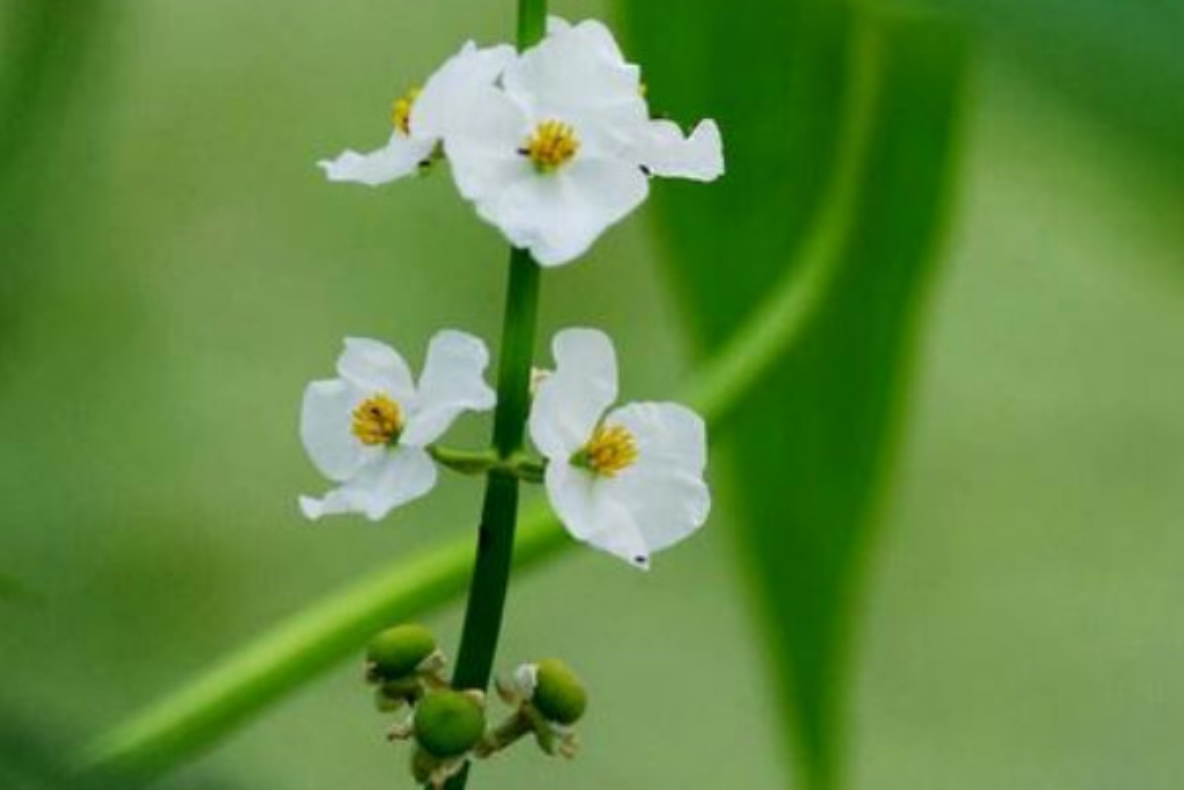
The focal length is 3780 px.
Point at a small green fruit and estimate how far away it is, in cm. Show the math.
Location: (448, 723)
Edges: (415, 729), (484, 715)
Span in pixels = sqrt((484 - 415)**2 + (729 - 715)**2) = 70 px
Actual span ~ 1.0 cm
Depth = focal length * actual span / span in pixels = 3780 * 1.0 / 70 = 54.0 cm
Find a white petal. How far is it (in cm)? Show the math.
Location: (567, 206)
Edges: (500, 228), (648, 180)
Span in pixels = sqrt((648 - 500)**2 + (228 - 180)**2) = 156 px
Actual span ~ 2.2 cm
Depth = focal length * actual span / span in pixels = 3780 * 2.2 / 156 = 53.3 cm
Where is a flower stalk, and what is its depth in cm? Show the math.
Location: (502, 445)
Edges: (460, 789), (543, 0)
Span in pixels = sqrt((543 - 460)**2 + (789 - 0)**2) = 793 px
Actual span ~ 11.5 cm
Depth = focal length * actual span / span in pixels = 3780 * 11.5 / 793 = 54.8 cm
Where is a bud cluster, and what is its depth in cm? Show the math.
Location: (464, 710)
Edges: (368, 682), (575, 723)
Span in pixels = sqrt((575 - 368)**2 + (723 - 682)**2) = 211 px
Actual span ~ 3.2 cm
Depth = focal length * actual span / span in pixels = 3780 * 3.2 / 211 = 57.3 cm
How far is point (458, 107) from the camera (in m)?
0.56
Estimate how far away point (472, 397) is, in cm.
55.8
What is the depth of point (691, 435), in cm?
57.1
